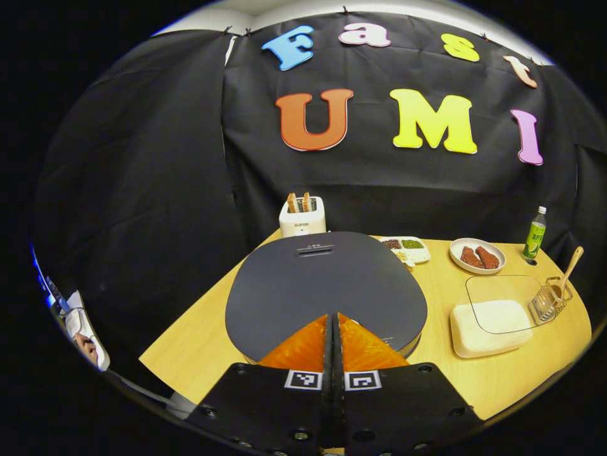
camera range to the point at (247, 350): 0.125 metres.
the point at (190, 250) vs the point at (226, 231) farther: The point at (226, 231).
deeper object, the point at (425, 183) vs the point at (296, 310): The point at (425, 183).
